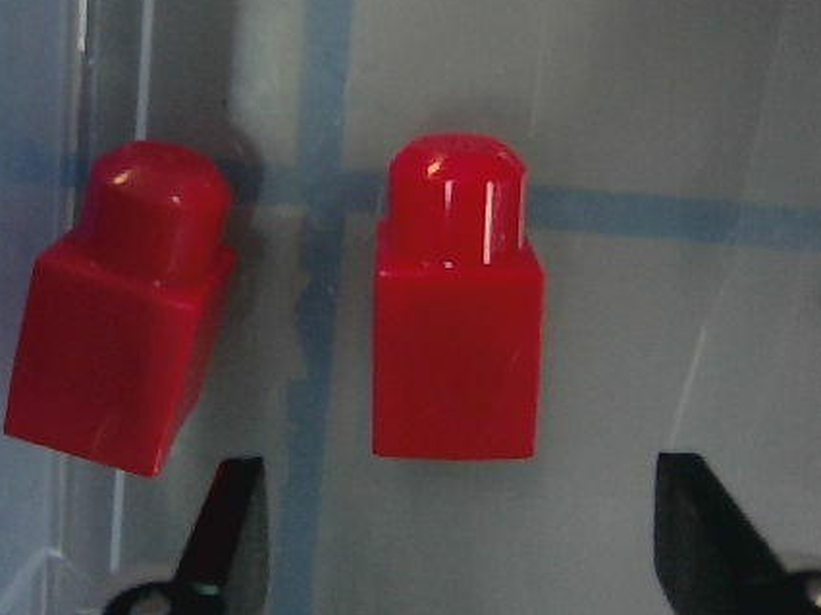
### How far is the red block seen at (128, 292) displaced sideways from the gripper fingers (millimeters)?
left by 59

